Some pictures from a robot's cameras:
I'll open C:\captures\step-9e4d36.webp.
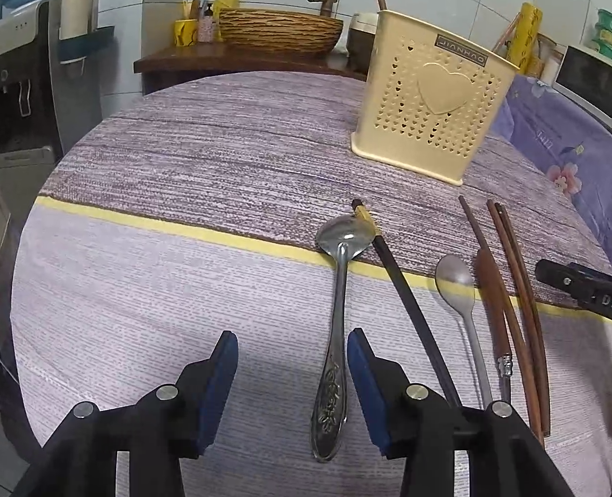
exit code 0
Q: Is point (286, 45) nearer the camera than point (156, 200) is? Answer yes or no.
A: No.
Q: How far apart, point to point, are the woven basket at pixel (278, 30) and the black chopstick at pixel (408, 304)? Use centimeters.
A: Approximately 76.6 centimetres.
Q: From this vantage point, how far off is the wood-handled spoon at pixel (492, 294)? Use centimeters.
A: Approximately 17.3 centimetres.
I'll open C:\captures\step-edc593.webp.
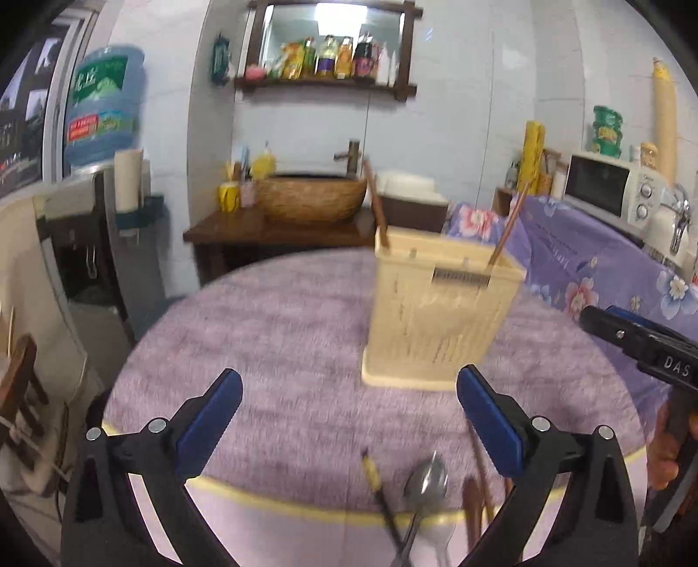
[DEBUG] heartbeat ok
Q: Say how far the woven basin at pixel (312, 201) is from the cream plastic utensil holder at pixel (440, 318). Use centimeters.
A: Approximately 60.2 centimetres.
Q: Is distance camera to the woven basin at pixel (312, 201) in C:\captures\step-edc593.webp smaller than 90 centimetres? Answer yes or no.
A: Yes.
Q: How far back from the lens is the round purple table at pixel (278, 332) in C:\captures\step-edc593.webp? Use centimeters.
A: Approximately 34.9 centimetres.
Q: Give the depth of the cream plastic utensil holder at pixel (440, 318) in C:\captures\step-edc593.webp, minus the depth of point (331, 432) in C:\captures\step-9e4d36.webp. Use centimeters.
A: 12.6 centimetres.
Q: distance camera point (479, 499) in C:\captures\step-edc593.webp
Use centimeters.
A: Approximately 15.5 centimetres.
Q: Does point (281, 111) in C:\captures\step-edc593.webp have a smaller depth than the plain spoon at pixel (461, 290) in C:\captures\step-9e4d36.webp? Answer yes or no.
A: No.
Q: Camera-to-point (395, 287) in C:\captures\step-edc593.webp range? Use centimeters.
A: Approximately 22.3 centimetres.
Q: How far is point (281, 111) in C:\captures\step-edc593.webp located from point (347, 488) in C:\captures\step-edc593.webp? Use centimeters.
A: Approximately 122.9 centimetres.
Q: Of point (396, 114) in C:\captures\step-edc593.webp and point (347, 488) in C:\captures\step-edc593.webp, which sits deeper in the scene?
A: Point (396, 114) in C:\captures\step-edc593.webp.
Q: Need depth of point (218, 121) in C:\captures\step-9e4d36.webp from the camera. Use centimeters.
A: Approximately 30.2 centimetres.
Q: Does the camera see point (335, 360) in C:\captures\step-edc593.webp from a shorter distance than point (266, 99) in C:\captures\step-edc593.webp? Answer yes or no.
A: Yes.
